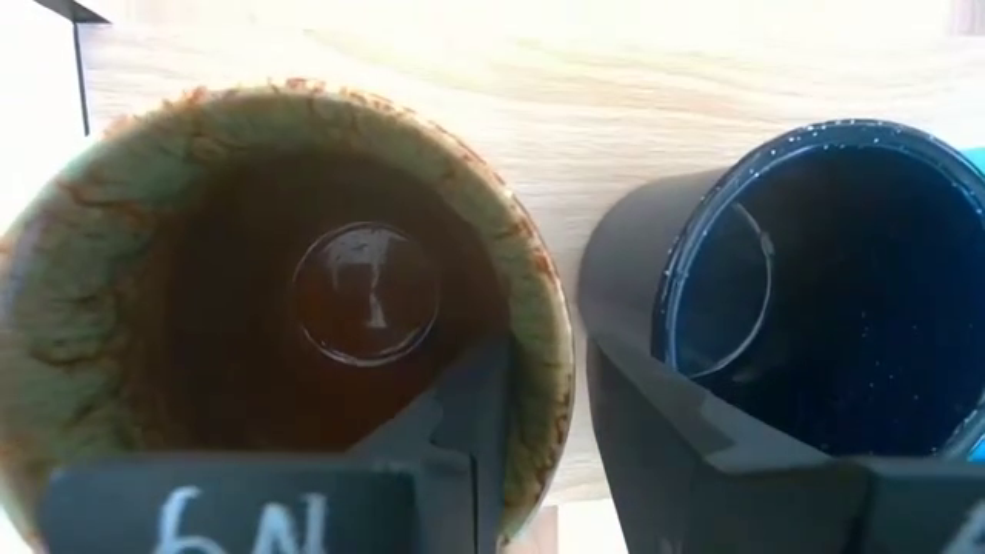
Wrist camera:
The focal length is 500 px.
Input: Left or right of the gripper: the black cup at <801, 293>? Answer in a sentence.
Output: That's right.
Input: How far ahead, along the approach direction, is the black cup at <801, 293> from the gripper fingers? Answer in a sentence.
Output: It's 8.2 cm.
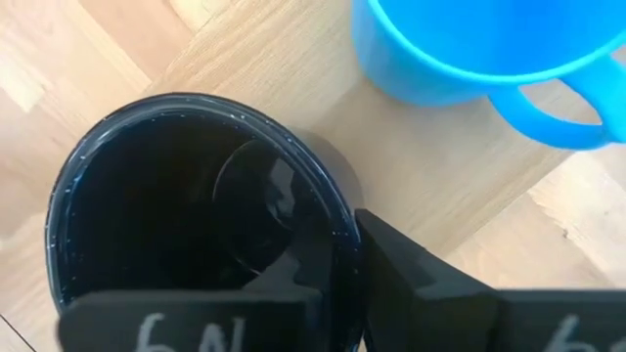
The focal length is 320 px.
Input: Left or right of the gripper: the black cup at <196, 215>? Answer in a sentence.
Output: That's left.
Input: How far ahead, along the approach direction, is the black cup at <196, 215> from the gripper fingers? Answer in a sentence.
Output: It's 3.7 cm.
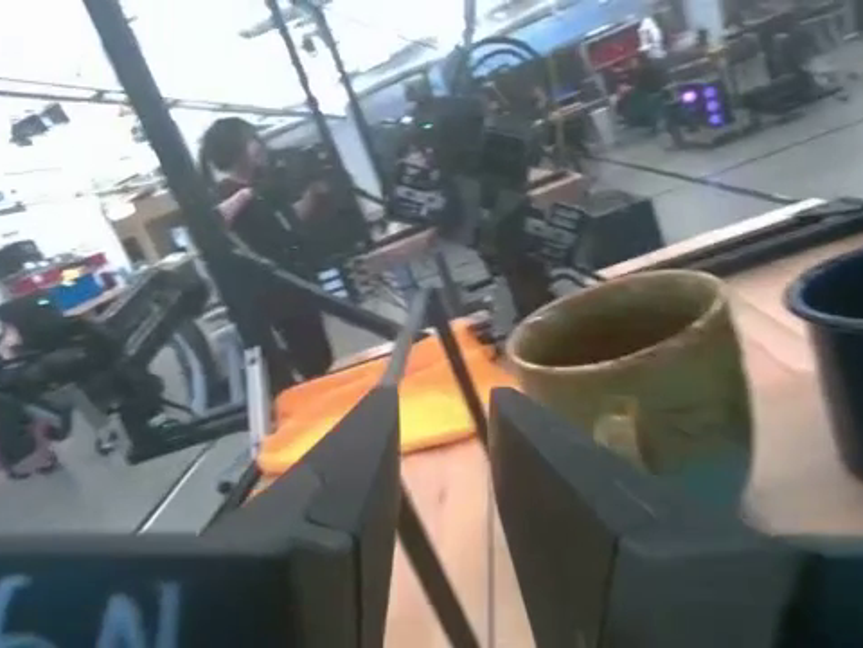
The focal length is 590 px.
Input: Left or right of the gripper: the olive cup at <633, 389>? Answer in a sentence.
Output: That's right.
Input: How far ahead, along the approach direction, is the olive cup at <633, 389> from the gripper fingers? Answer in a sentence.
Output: It's 10.5 cm.
